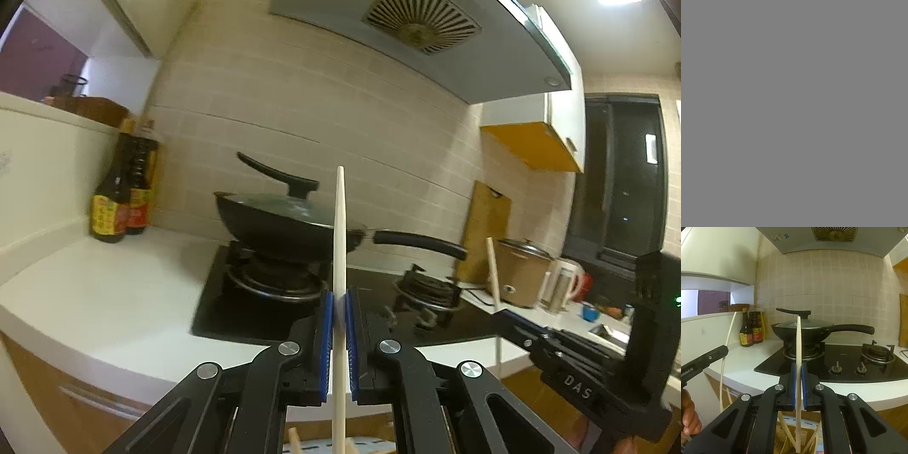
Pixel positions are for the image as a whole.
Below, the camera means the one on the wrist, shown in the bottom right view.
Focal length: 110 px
Prompt: What depth would a depth sensor at the camera report for the white counter at (744, 359)?
Response: 0.500 metres

Prompt: What depth would a depth sensor at the camera report for the point at (818, 393)?
Response: 0.072 metres

Prompt: What depth would a depth sensor at the camera report for the point at (837, 348)?
Response: 0.615 metres

